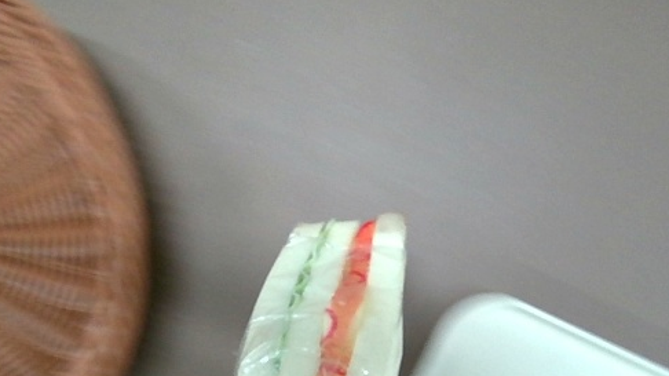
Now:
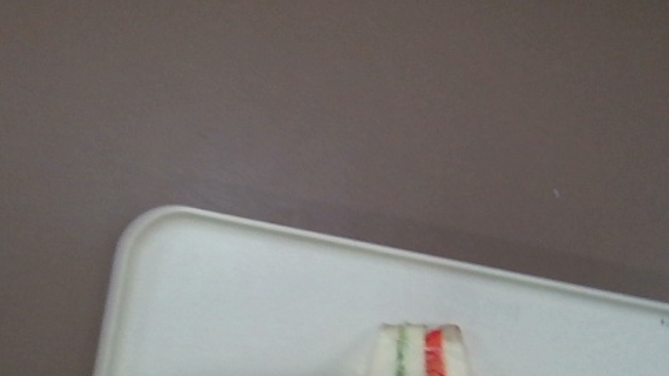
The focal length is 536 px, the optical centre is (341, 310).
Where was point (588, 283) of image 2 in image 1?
out of view
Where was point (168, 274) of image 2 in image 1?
[474, 355]
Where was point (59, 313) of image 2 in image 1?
hidden
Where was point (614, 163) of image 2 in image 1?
out of view
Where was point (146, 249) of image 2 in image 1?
[459, 326]
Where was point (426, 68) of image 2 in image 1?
out of view
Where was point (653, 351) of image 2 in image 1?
out of view
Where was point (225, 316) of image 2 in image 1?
out of view
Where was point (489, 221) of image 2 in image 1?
out of view
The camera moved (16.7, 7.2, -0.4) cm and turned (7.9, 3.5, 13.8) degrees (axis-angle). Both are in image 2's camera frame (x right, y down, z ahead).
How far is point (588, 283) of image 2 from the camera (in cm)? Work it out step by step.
In image 1: out of view, so can't triangulate
Estimated depth: about 32.1 cm
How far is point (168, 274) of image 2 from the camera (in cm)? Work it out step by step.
In image 1: (474, 355)
Lens distortion: small
Without the rotation = (474, 355) rotated by (-7.9, -3.5, -13.8) degrees = (458, 399)
Parallax in x = 458 - 168 = 290 px
Pixels from centre = 458 - 341 = 117 px
Depth = (focal length * move right - pixels from centre * move ahead) / parallax = (536 * 16.7 - 117 * (-0.4)) / 290 = (8951.2 - (-46.8)) / 290 = 8998 / 290 = 31.0 cm
